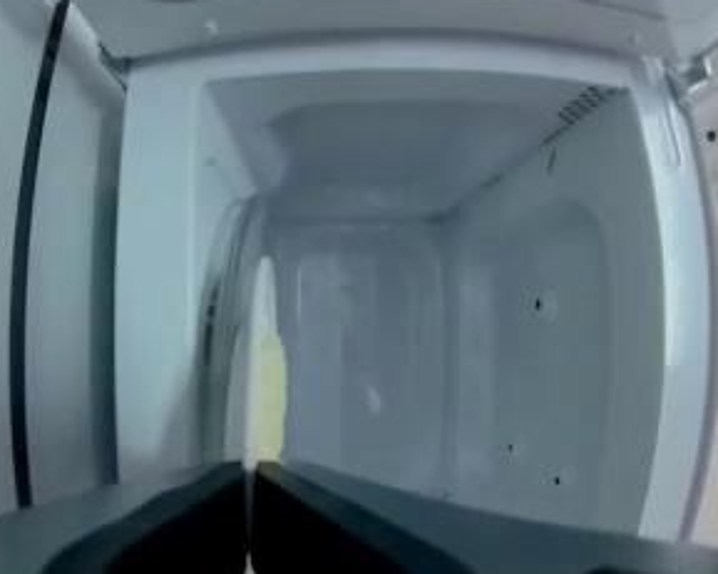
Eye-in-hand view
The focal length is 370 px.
How far off is the point at x=508, y=214 from whoever took this picture? I need it in mm. Leave out the unit.

273

I want to know how far the point at x=555, y=13 is from the camera. I need it in mm. Leave out the unit.

123

Who's farther from the camera here, the point at x=3, y=249 or the point at x=381, y=247?

point at x=381, y=247

Which one's nearer, the point at x=6, y=140 or the point at x=580, y=175?

point at x=6, y=140

What's the distance to the point at x=391, y=287 from the camera position? I need it in mm. Leave out the unit.

364

